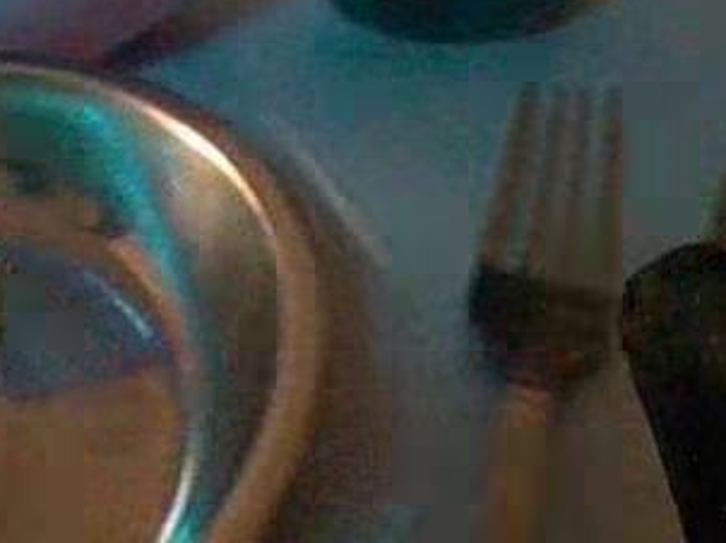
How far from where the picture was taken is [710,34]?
8.93 inches

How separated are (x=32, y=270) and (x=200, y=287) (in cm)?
3.3

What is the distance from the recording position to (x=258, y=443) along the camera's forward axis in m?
0.120

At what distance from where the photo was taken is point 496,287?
0.515 feet

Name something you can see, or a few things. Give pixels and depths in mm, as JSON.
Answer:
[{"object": "fork", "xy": [530, 359], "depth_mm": 147}]

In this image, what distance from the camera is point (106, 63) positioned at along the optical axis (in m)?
0.216

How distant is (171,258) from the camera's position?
15.3cm

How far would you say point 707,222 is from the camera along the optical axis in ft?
0.554

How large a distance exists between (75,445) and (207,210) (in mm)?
40

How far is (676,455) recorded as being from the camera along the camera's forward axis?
93mm

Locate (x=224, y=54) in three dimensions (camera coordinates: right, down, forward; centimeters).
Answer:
(-3.2, -5.0, 21.9)

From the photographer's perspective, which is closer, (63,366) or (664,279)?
(664,279)

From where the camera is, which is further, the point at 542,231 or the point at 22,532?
the point at 542,231

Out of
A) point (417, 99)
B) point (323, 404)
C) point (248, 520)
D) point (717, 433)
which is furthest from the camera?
point (417, 99)

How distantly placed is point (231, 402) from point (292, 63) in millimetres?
103

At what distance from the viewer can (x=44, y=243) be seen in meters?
0.163

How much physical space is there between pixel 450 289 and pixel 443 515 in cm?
4.1

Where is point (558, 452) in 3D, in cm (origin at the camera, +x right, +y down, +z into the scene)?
(2.6, 2.4, 13.5)
